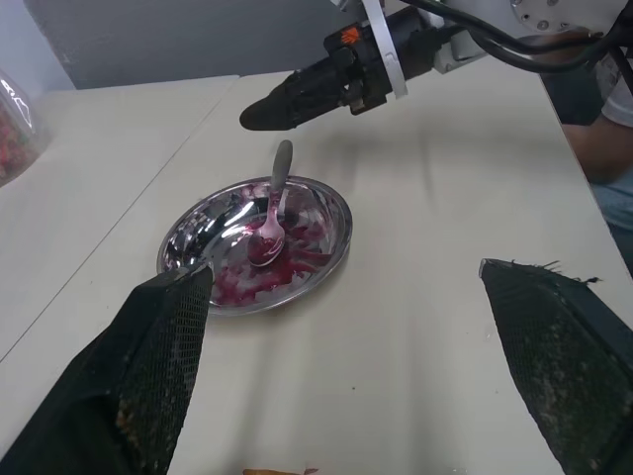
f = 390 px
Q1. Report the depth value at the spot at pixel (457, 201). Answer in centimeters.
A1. 30.2

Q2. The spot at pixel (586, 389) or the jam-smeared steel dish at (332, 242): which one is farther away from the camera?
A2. jam-smeared steel dish at (332, 242)

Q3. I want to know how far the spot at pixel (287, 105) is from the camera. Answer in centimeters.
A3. 26.2

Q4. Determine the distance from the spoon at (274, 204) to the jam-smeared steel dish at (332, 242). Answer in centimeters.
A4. 6.8

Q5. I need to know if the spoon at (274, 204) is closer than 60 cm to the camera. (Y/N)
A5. Y

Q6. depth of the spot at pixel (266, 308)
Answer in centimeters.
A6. 23.2

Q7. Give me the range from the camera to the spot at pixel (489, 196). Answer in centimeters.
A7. 30.0

